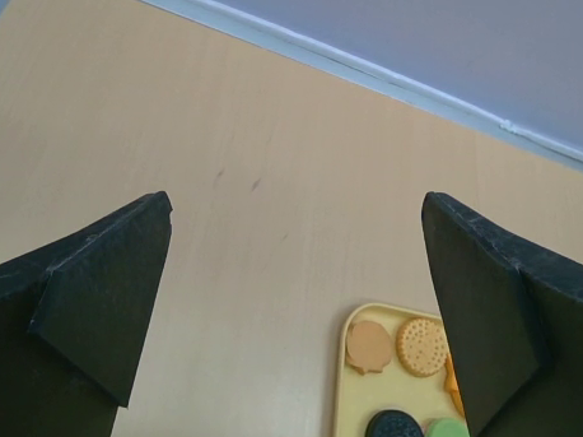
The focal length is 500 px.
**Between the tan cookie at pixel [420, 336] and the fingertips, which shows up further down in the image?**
The tan cookie at pixel [420, 336].

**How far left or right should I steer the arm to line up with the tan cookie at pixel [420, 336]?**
0.098 m right.

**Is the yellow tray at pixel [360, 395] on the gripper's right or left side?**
Right.

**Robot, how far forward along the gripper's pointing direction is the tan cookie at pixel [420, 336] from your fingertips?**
0.062 m.

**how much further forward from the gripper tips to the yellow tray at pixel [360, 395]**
0.014 m.

